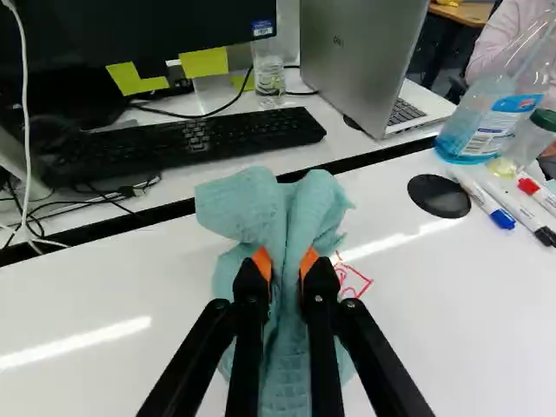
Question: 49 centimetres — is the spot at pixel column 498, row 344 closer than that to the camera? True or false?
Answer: true

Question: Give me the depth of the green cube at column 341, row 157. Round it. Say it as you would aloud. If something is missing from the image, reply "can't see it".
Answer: can't see it

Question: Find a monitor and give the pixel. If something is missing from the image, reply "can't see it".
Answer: column 175, row 26

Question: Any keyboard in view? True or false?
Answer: true

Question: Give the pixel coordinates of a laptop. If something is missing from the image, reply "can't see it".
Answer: column 355, row 60

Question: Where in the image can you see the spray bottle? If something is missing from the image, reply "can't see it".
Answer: column 486, row 122

